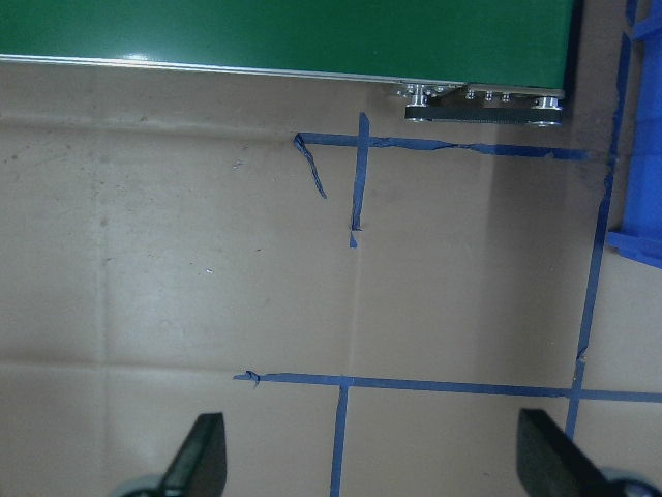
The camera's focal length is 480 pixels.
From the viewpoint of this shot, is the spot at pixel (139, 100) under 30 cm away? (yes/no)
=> No.
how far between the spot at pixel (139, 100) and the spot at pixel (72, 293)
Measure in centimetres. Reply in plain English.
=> The segment joining the spot at pixel (139, 100) and the spot at pixel (72, 293) has a length of 20.0 cm.
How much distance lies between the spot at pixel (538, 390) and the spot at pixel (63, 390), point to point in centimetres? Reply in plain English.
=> A straight line from the spot at pixel (538, 390) to the spot at pixel (63, 390) would be 48.9 cm long.
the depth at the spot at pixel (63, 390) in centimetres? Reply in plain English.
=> The estimated depth of the spot at pixel (63, 390) from the camera is 49.3 cm.
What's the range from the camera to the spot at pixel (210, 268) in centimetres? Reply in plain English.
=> The range from the camera to the spot at pixel (210, 268) is 47.5 cm.
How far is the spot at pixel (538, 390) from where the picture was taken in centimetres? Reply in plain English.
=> The z-distance from the camera to the spot at pixel (538, 390) is 49.6 cm.
